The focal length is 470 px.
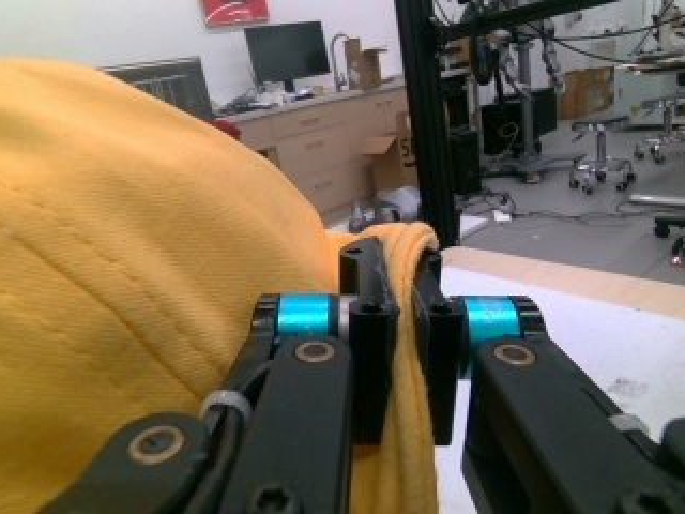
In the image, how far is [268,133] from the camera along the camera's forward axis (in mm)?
2920

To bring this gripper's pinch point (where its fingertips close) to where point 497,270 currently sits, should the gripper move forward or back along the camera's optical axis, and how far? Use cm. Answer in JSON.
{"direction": "forward", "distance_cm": 56.4}

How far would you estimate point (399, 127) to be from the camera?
3.06 metres

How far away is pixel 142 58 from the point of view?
114.79 inches

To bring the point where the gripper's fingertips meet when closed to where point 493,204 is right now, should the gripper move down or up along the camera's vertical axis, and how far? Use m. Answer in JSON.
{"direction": "up", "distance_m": 0.332}

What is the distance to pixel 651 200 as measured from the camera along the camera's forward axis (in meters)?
2.43

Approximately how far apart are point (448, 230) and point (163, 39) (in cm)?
247.4

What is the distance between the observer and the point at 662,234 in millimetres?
2053

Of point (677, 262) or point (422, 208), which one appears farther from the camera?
point (677, 262)

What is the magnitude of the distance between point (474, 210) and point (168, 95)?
1.86 m

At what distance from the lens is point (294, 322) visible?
0.281ft

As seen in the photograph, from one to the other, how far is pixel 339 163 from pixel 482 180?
111.6 centimetres

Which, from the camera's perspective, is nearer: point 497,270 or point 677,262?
point 497,270

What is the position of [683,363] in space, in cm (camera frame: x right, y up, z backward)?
(29.2, -9.1, -39.5)

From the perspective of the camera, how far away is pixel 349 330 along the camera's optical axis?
84 mm

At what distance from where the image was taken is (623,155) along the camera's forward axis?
3.34 metres

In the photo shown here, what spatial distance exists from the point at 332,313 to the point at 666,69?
7.091ft

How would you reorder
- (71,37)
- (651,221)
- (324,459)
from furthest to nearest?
(71,37) → (651,221) → (324,459)

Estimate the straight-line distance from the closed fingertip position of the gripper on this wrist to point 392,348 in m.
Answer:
0.03

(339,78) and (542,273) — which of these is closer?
(542,273)

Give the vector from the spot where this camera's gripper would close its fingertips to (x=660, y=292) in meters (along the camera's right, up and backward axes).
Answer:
(0.360, -0.034, -0.424)

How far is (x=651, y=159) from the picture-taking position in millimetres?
3190

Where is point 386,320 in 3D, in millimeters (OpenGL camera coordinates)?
(8, -11, -82)

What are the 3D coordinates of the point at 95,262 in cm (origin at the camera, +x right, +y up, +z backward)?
(-4.6, -0.1, -8.5)

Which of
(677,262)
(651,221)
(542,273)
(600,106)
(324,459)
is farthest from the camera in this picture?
(600,106)

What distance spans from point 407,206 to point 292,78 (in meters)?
1.51

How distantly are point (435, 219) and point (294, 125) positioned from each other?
1.79 meters
